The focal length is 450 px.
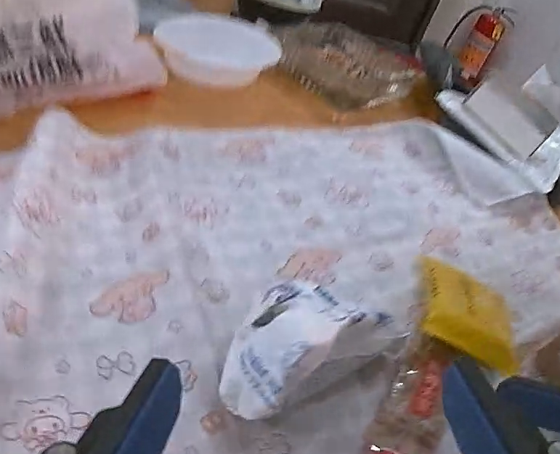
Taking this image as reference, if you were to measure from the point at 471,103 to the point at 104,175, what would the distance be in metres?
0.390

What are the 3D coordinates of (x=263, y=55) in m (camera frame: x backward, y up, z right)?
(-0.468, 0.190, -0.020)

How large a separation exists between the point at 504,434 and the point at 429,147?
0.426 m

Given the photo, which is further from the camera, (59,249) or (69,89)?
(69,89)

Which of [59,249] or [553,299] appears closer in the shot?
[59,249]

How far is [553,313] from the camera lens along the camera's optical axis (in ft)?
1.133

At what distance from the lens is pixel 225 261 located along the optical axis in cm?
29.1

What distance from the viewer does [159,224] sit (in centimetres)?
29.0

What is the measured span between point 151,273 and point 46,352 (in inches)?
3.23

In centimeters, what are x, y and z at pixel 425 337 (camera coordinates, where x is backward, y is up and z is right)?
(-27.4, -7.2, 9.5)

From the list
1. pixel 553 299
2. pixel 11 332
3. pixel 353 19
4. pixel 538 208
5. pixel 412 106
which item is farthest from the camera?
pixel 353 19

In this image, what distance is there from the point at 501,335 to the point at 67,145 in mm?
333

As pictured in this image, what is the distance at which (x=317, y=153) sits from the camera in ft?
1.341

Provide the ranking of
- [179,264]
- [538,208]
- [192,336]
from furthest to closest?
[538,208], [179,264], [192,336]

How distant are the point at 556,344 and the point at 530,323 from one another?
0.174 feet

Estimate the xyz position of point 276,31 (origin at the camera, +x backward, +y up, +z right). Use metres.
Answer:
(-0.511, 0.241, -0.007)

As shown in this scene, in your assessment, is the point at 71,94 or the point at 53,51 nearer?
the point at 53,51

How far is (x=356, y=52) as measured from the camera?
1.889 ft

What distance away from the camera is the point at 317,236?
0.333 meters

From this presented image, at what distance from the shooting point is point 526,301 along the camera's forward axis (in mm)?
348

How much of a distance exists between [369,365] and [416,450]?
0.062 meters

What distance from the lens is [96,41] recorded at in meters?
0.303

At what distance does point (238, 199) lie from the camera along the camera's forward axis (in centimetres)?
33.8
